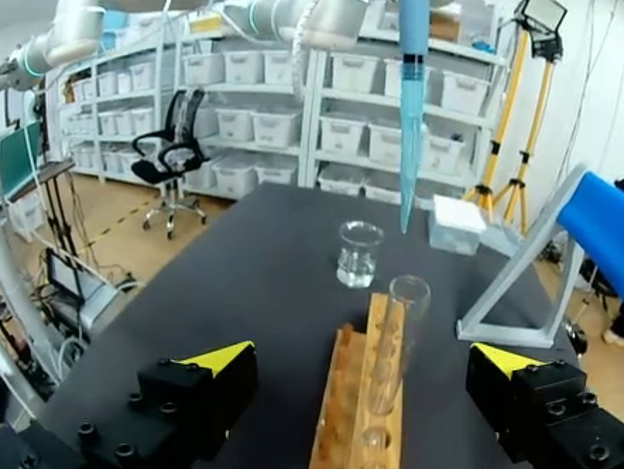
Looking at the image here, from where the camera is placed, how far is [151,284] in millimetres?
429

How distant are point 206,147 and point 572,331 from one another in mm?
3084

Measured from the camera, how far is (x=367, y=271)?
1.455 feet

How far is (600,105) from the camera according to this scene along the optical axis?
4.602 feet

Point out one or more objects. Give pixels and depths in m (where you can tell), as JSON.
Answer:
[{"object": "wooden rack", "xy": [359, 456], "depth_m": 0.162}, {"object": "beaker", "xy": [359, 252]}]

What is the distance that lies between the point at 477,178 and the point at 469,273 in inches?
64.90

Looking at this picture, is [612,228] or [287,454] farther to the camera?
[287,454]

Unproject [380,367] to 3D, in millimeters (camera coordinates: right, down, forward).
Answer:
(41, 84, 170)

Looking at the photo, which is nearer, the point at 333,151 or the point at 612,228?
the point at 612,228

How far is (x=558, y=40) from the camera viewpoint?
101.7cm

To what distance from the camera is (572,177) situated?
22.5 centimetres

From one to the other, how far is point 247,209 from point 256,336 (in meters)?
0.363

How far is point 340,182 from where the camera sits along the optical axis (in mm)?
2056

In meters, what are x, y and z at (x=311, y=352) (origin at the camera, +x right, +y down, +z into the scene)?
(-0.004, 0.143, 0.344)

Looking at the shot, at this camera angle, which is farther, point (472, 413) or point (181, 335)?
point (181, 335)

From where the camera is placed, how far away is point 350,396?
271mm

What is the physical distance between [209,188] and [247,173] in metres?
0.431

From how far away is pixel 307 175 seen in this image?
2052mm
